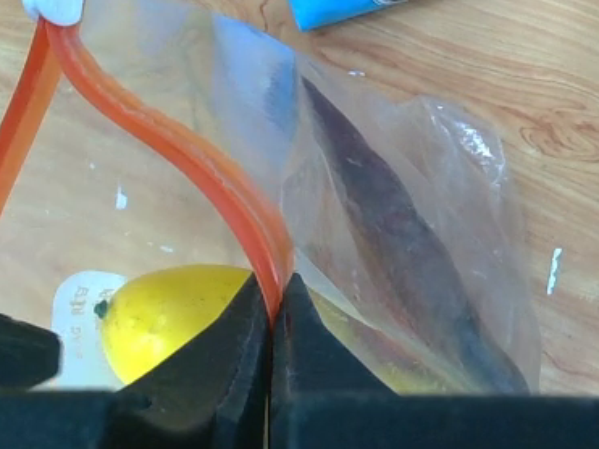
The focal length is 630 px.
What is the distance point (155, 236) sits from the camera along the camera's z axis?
14.84 inches

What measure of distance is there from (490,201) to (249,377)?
0.286m

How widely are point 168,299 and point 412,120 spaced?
193 mm

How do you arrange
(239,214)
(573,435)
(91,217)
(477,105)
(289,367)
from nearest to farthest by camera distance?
(573,435), (289,367), (239,214), (477,105), (91,217)

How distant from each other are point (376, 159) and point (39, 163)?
0.210m

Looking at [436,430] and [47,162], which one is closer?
[436,430]

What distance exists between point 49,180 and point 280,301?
30.9cm

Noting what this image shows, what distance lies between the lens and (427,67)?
0.359 m

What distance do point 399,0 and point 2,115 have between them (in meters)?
0.256

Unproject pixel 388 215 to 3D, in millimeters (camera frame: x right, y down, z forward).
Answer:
(46, -5, 328)

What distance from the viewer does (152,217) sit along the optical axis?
0.378 m

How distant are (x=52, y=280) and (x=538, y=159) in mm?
295

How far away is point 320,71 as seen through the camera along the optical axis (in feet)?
1.194

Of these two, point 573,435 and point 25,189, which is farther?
point 25,189

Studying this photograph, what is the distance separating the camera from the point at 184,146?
13.8 cm

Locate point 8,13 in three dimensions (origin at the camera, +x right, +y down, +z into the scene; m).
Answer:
(-0.187, -0.136, 0.399)

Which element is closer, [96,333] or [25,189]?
[96,333]

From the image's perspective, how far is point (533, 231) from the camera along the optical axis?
34.6cm

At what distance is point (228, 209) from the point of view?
12.9 centimetres

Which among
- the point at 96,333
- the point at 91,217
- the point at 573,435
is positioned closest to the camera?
the point at 573,435

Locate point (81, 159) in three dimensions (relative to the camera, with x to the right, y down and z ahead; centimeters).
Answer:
(-13.4, -4.1, 38.6)

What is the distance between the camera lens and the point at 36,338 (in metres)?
0.141

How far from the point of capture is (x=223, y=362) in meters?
0.091
